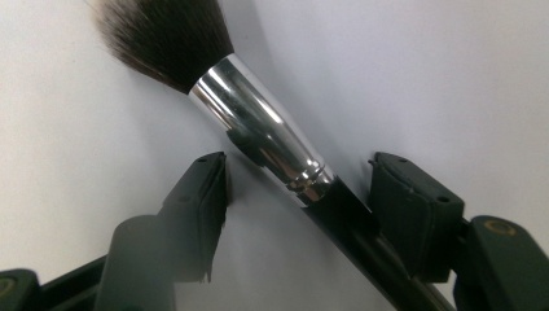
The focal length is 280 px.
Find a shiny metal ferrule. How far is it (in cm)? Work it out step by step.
Pixel: (227, 91)
Opposite edges: (207, 71), (324, 191)
Size in pixels = √((324 − 207)² + (191 − 71)²) = 168 px
Physical size ≈ 4.9 cm
Depth = focal length × physical size / size in pixels = 280 × 4.9 / 168 = 8.2 cm
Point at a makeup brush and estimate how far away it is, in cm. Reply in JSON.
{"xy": [165, 35], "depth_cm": 7.2}
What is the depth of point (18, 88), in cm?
9.8
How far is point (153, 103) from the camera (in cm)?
9.9
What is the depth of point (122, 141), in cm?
10.2
